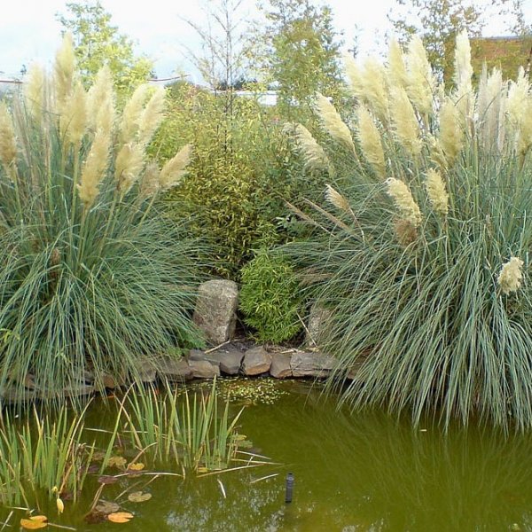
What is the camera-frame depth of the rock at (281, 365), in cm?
482.4
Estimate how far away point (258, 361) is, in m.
4.852
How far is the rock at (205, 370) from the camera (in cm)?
475.8
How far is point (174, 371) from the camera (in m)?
4.629
